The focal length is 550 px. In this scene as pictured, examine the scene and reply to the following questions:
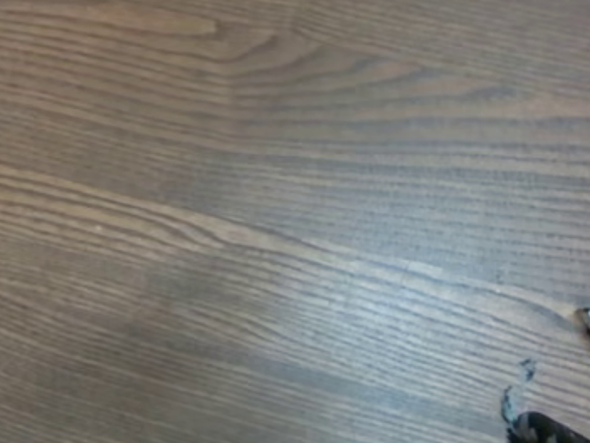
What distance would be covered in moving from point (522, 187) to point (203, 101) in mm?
196

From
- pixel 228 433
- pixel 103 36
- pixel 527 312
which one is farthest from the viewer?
pixel 103 36

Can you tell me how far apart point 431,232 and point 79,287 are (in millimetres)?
207

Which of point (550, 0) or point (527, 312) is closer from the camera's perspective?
point (527, 312)

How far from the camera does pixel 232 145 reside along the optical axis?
1.082 feet

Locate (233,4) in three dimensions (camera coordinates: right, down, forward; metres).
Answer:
(-0.040, -0.138, 0.351)

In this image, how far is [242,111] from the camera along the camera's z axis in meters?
0.335

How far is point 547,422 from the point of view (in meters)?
0.090

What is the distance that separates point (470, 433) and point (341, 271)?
11.2cm

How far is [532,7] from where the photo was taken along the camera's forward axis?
357mm

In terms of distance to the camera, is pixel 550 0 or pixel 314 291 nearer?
pixel 314 291

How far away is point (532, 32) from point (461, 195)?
0.115 meters

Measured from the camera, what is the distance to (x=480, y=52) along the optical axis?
34.9 cm

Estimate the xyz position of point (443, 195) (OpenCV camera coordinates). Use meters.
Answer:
(0.086, -0.015, 0.328)

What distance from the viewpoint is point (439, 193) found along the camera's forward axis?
32.8 centimetres

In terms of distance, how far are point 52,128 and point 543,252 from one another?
0.302 meters

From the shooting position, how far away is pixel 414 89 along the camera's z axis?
0.342 metres

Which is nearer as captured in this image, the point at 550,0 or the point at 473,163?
the point at 473,163

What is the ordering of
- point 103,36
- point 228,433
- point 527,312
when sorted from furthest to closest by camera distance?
point 103,36
point 527,312
point 228,433

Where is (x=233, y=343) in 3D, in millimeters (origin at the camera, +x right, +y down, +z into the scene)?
(-35, 69, 305)

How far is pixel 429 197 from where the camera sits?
1.075 feet

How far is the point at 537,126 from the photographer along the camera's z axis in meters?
0.340
